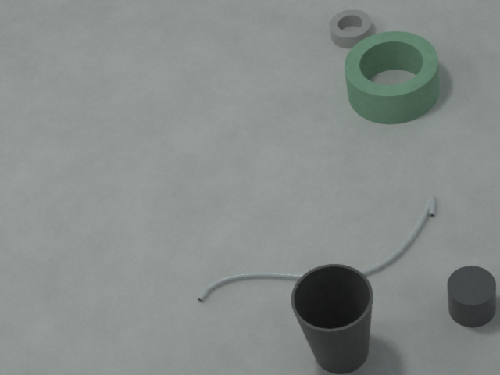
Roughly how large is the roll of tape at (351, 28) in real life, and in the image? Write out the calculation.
Physical size ≈ 5.2 cm
Edge pixels: (330, 31), (371, 26)
Size in the image = √((371 − 330)² + (31 − 26)²) = 41 px
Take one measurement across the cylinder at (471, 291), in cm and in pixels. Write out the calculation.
Physical size ≈ 6.2 cm
Edge pixels: (471, 266), (471, 326)
Size in the image = 326 − 266 = 60 px
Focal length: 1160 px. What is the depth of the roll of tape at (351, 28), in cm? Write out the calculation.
Depth = focal length × physical size ÷ size in the image = 1160 × 5.2 ÷ 41 = 147.1 cm
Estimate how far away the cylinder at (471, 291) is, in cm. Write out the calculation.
Depth = focal length × physical size ÷ size in the image = 1160 × 6.2 ÷ 60 = 119.9 cm
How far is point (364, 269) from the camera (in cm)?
124.8
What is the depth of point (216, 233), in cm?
132.2
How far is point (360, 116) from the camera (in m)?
1.41
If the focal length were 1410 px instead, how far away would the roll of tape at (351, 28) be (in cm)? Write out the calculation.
Depth = focal length × physical size ÷ size in the image = 1410 × 5.2 ÷ 41 = 178.8 cm
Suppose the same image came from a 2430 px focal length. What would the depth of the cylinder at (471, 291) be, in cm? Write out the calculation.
Depth = focal length × physical size ÷ size in the image = 2430 × 6.2 ÷ 60 = 251.1 cm
